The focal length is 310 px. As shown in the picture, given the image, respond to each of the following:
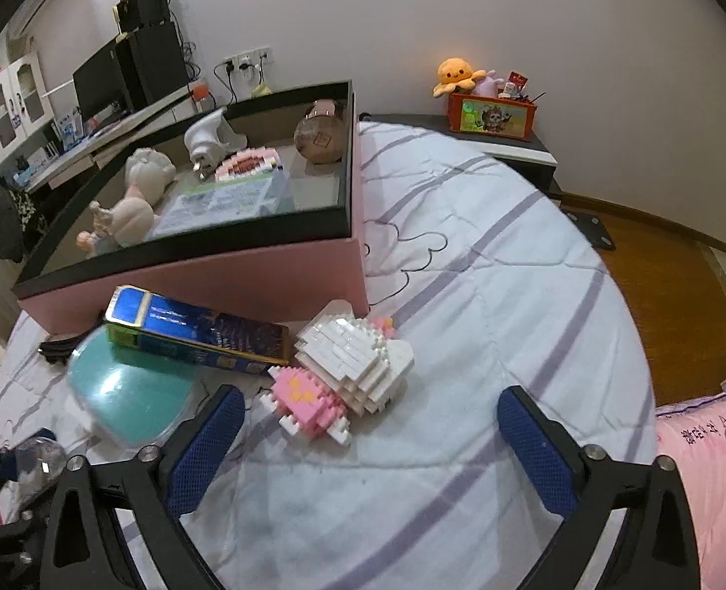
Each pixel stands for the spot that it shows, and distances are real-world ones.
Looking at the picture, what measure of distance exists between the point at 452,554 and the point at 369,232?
16.5 cm

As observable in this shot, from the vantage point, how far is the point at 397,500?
0.292ft

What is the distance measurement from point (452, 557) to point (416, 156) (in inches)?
10.27

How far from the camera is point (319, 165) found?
235 millimetres

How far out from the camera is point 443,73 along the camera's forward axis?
86.8 centimetres

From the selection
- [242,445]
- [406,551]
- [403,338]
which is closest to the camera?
[406,551]

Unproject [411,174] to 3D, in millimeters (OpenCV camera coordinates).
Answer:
(35, -90, 214)

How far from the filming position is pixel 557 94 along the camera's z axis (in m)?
0.92

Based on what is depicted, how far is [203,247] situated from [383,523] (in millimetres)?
122

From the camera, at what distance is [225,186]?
167 millimetres

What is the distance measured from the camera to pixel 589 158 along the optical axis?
3.604 ft

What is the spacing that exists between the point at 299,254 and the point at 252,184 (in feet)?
0.27

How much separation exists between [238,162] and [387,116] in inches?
45.03

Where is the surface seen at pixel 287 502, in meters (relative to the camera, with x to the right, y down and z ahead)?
(-0.028, 0.076, 0.091)

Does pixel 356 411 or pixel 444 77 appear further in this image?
pixel 444 77

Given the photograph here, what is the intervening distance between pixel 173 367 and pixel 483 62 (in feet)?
4.53

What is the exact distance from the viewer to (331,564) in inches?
2.94

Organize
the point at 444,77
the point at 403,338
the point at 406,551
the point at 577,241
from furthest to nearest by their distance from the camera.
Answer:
the point at 444,77
the point at 577,241
the point at 403,338
the point at 406,551

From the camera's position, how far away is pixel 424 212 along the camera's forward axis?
18.4 cm

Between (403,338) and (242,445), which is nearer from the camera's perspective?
(242,445)

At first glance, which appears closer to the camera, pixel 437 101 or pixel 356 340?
pixel 356 340

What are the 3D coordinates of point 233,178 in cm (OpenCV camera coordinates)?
(-9.0, -8.2, 19.0)

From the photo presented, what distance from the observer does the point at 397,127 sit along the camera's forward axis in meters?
0.29
